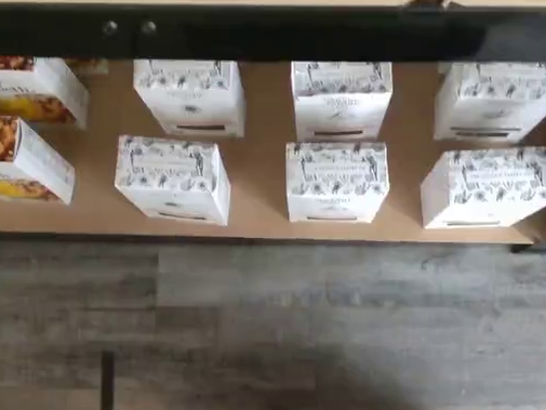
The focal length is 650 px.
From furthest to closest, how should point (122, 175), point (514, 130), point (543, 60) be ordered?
point (514, 130)
point (122, 175)
point (543, 60)

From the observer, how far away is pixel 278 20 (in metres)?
0.341

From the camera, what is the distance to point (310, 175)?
0.785 m

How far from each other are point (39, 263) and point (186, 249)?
233 mm

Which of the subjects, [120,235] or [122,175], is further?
[120,235]

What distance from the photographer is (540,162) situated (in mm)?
770

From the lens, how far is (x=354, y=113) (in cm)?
86.4

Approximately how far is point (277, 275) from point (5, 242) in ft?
1.425

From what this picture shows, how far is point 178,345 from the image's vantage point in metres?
0.988

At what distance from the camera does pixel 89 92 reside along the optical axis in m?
1.012

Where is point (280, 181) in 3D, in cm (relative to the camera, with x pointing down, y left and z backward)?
(-3.5, -1.1, -97.3)

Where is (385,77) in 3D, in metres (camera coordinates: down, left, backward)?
(-0.156, -0.138, -0.812)

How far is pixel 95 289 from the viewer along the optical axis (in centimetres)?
101.4

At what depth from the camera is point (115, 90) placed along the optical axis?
1.012m

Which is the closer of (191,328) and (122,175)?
(122,175)

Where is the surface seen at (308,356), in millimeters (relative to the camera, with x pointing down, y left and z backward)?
(229, -54, -976)

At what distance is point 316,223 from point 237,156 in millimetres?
158

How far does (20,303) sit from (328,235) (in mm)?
491

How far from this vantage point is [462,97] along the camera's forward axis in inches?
31.81

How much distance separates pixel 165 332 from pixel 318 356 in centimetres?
23.6

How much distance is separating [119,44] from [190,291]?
0.674 meters

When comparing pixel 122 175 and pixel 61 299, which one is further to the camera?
pixel 61 299

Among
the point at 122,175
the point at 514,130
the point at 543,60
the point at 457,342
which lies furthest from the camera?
the point at 457,342
